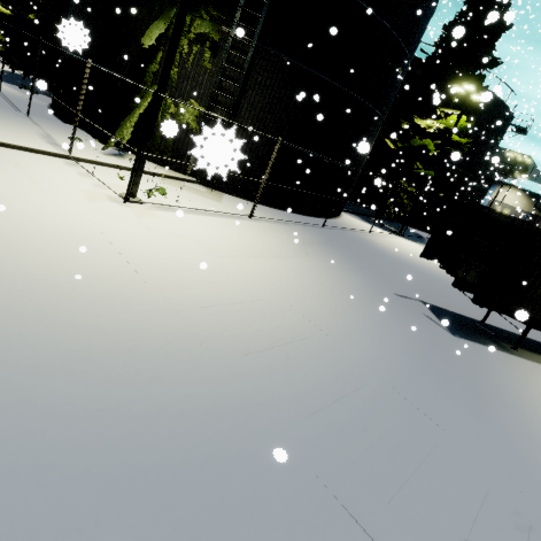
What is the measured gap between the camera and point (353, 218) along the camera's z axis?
2383cm

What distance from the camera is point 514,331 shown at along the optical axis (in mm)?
14051

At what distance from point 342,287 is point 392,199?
47.2 ft

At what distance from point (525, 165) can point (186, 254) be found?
241 feet

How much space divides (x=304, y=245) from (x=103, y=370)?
995 cm

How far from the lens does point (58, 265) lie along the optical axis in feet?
21.2

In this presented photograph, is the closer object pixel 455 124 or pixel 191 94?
pixel 191 94

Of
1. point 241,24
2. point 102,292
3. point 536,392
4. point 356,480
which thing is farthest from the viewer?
point 241,24

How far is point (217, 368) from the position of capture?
18.5 feet

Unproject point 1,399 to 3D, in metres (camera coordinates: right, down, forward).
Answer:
(-2.77, 1.31, 3.93)

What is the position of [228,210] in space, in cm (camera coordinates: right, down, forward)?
(-158, -227, 1369)

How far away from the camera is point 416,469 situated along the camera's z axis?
532cm

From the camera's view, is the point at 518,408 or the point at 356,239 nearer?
the point at 518,408

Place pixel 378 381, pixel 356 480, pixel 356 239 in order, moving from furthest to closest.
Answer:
pixel 356 239
pixel 378 381
pixel 356 480

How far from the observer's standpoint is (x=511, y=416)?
7.82 meters

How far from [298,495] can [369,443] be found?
1.63 metres

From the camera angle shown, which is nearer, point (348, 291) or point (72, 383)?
point (72, 383)

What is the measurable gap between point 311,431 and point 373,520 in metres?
1.24

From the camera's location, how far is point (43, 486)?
3.35m

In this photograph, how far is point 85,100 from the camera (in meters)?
15.9

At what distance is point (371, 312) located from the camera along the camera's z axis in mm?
10122

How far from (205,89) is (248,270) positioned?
354 inches

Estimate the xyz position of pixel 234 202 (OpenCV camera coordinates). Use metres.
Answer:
(-1.48, -2.88, 15.29)
